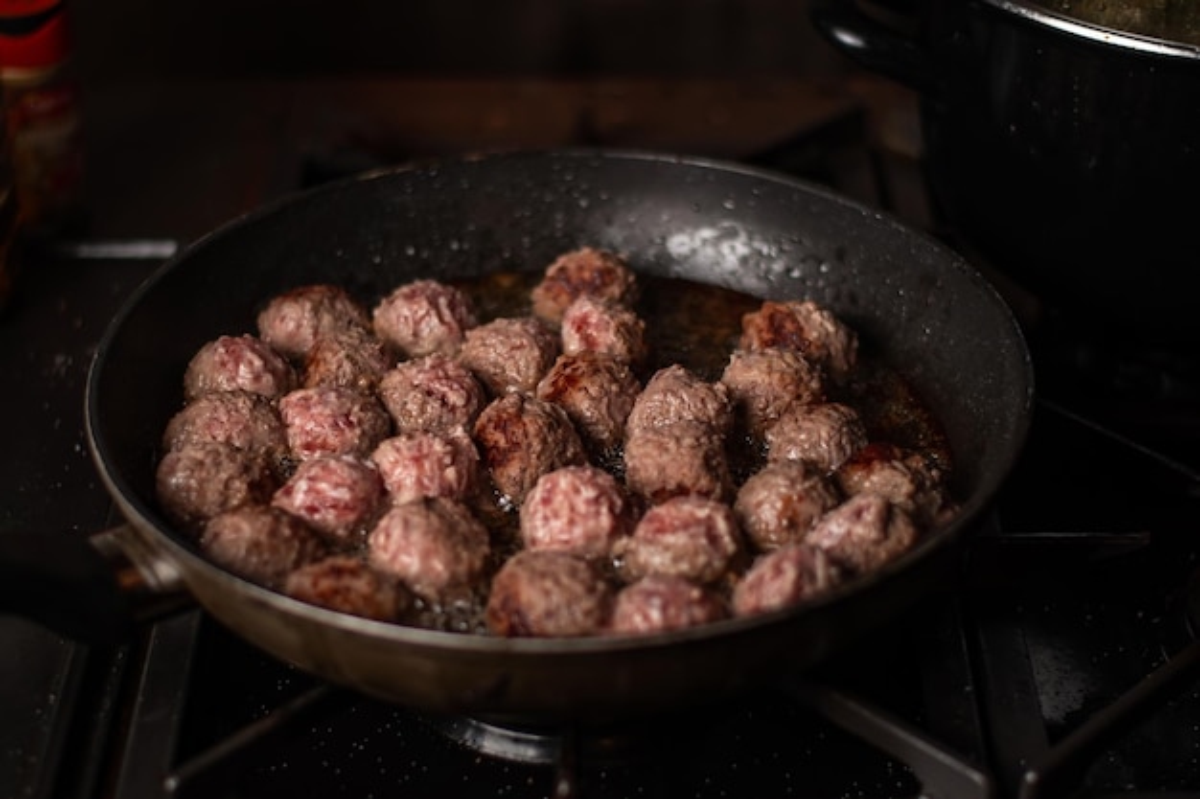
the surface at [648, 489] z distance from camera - 672 mm.
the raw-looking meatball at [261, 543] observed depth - 628 mm.
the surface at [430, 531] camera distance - 631 mm.
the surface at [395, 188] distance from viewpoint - 808 mm.
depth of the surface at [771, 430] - 707 mm.
